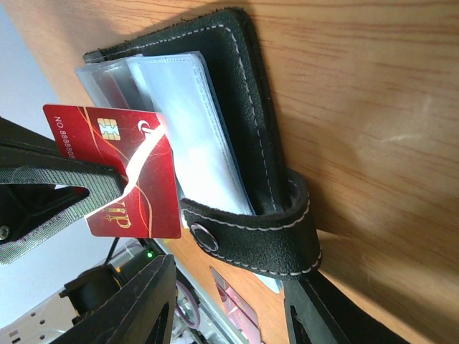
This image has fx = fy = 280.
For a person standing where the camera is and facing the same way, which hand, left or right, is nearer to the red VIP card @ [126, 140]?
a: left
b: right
a
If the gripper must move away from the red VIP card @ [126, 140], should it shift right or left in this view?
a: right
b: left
a
